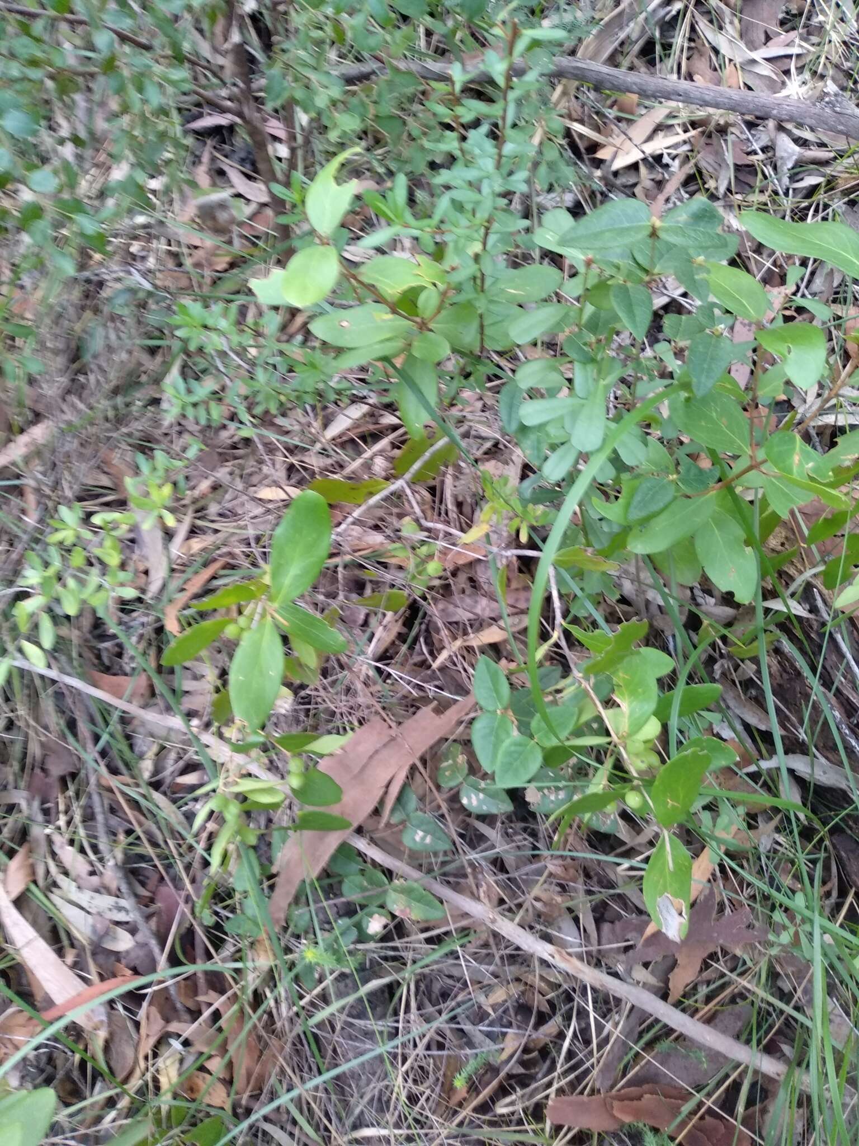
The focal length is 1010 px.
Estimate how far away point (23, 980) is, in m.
0.699
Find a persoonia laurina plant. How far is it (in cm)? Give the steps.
Location: (268, 675)
Edge pixels: (251, 844), (306, 489)
Apparent span = sqrt((306 - 251)**2 + (844 - 489)**2) = 359 px
True span ~ 18.1 cm
Depth = focal length * true span / apparent span = 1010 * 18.1 / 359 = 50.9 cm
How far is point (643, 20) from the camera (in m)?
0.866
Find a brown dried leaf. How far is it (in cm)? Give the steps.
Location: (359, 789)
Edge pixels: (269, 908), (466, 697)
Apparent span = sqrt((466 - 269)**2 + (908 - 697)**2) = 289 px
True span ~ 19.2 cm
Depth = focal length * true span / apparent span = 1010 * 19.2 / 289 = 67.1 cm
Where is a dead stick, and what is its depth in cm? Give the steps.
Location: (584, 970)
Edge pixels: (350, 842), (807, 1086)
Apparent span = sqrt((807 - 350)**2 + (1086 - 842)**2) = 518 px
True span ~ 33.0 cm
Depth = focal length * true span / apparent span = 1010 * 33.0 / 518 = 64.3 cm
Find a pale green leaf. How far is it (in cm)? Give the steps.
Location: (256, 674)
Edge pixels: (249, 729), (265, 616)
Apparent span = sqrt((265 - 249)**2 + (729 - 616)**2) = 114 px
True span ~ 5.5 cm
Depth = focal length * true span / apparent span = 1010 * 5.5 / 114 = 48.7 cm
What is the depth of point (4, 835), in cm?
73.2
